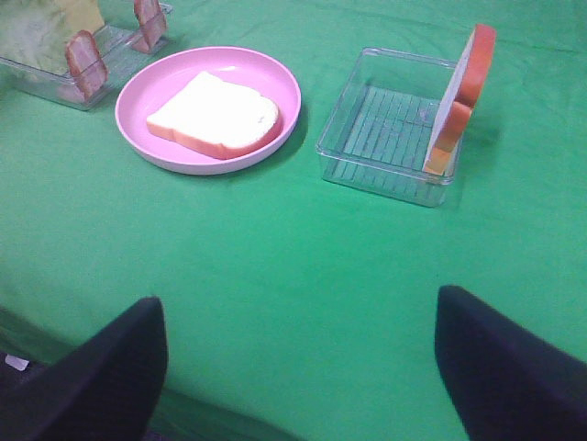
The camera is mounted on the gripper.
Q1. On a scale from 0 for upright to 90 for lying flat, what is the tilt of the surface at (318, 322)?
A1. 90°.

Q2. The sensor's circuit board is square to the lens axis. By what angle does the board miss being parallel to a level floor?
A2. 38°.

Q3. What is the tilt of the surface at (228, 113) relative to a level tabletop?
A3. 3°.

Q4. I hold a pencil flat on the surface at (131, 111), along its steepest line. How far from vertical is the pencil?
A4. 43°.

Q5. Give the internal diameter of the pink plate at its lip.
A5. 191 mm.

